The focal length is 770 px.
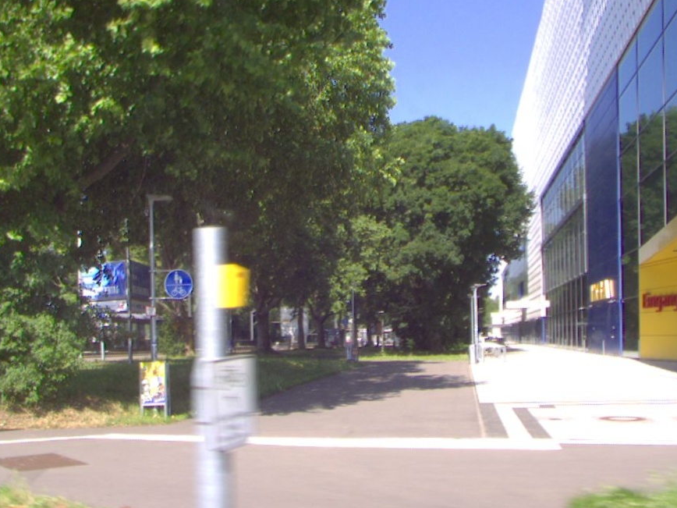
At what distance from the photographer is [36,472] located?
318 inches

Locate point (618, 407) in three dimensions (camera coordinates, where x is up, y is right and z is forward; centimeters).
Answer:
(-302, 566, 1569)

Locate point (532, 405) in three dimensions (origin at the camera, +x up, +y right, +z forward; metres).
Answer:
(-3.15, 4.16, 16.55)

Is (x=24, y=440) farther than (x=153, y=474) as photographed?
Yes

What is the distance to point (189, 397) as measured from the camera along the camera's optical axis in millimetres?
19855

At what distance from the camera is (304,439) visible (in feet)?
38.1

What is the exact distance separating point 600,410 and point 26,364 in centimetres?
1135

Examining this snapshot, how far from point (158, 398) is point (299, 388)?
9.74 meters

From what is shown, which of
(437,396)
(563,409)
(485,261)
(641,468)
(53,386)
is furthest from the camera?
(485,261)

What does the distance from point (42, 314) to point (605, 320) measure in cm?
3842

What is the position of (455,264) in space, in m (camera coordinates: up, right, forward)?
(-0.85, 8.71, 58.46)

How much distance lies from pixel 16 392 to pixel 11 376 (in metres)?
0.68

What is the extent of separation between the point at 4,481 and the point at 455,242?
168ft

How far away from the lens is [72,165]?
1507 centimetres

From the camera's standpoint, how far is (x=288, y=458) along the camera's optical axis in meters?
9.54

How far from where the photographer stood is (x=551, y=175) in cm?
7298

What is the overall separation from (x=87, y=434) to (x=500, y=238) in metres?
47.8

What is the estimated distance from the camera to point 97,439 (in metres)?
10.9

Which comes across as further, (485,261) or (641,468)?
(485,261)

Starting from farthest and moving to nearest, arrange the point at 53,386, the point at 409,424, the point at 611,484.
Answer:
the point at 53,386, the point at 409,424, the point at 611,484

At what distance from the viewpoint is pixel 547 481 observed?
322 inches

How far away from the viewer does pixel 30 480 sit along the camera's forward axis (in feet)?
25.2
